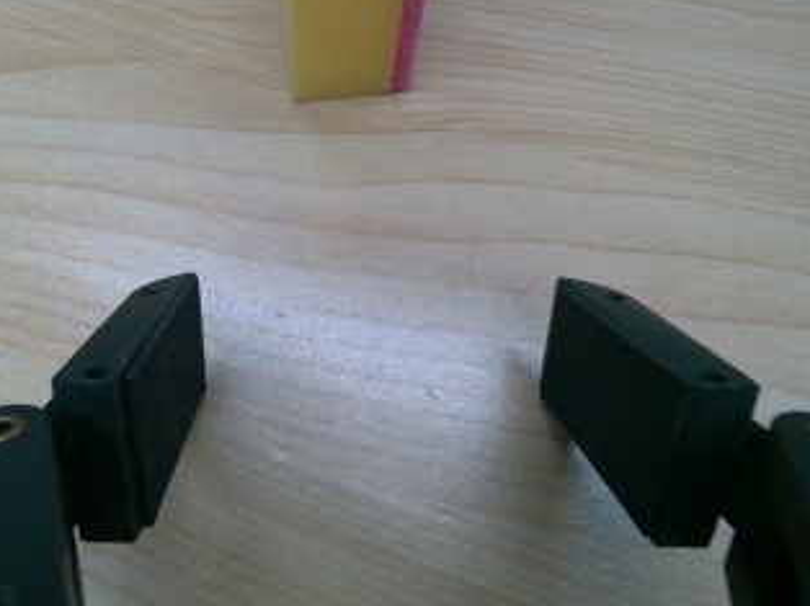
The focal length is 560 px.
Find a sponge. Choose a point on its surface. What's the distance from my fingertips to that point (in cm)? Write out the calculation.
Where the fingertips would meet: at (373, 339), depth ≈ 11.2 cm
Sponge: at (352, 39), depth ≈ 12.8 cm
Ahead = object depth - fingertip depth = 12.8 - 11.2 = 1.6 cm
Right of the fingertips ≈ -0.3 cm
Down from the fingertips ≈ -6.8 cm
Total distance = √(ahead² + right² + down²) = √(1.6² + (-0.3)² + (-6.8)²) = 7.0 cm
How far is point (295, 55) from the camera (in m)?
0.13
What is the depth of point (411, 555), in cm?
9.5
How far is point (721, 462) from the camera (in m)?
0.07
